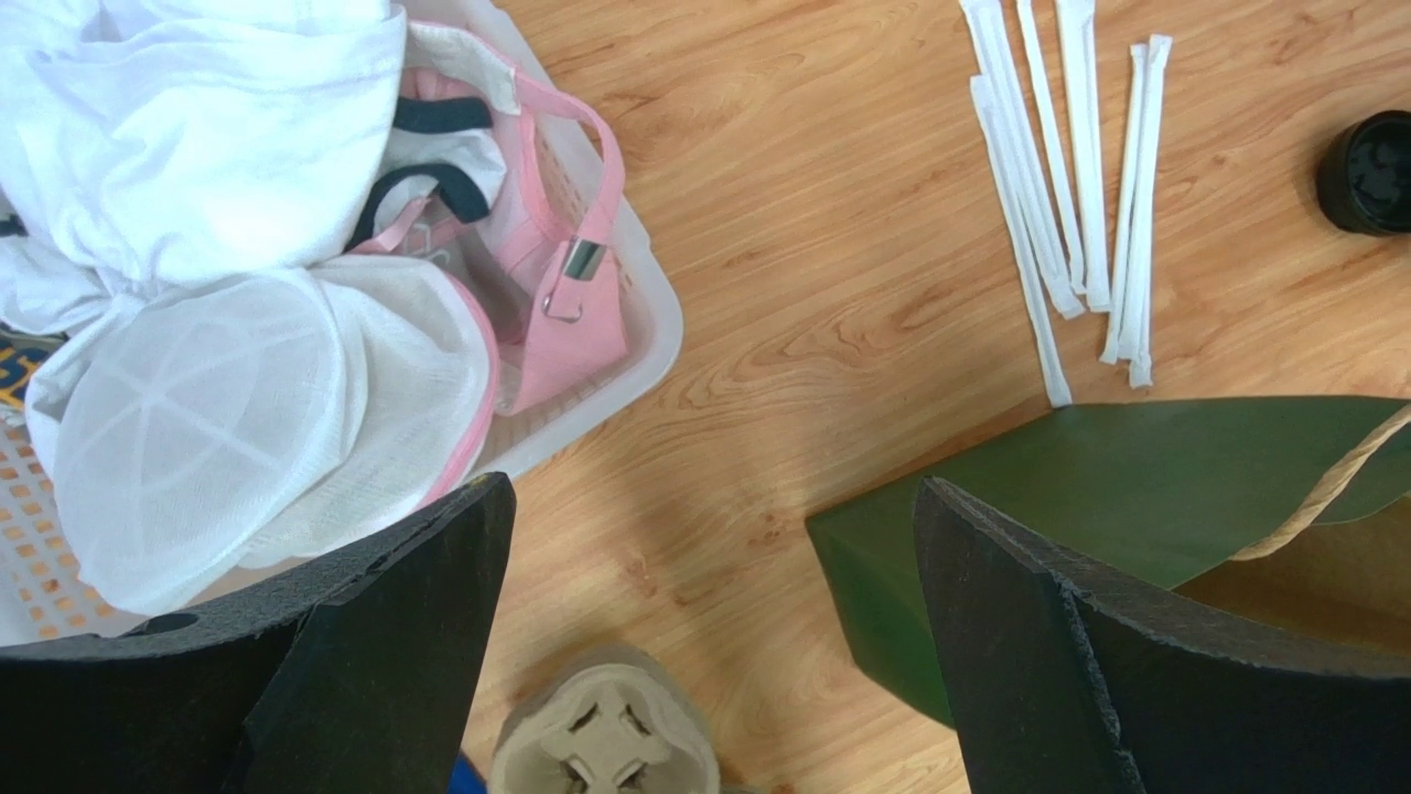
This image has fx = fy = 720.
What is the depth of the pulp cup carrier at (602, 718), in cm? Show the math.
True size ≈ 9.8 cm
Edges: (509, 718), (700, 718)
Size in the image = 700 − 509 = 191 px
Distance = focal length × true size ÷ size in the image = 720 × 9.8 ÷ 191 = 36.9 cm
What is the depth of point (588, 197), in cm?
34.9
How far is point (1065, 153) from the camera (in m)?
0.51
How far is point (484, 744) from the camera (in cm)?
43.8
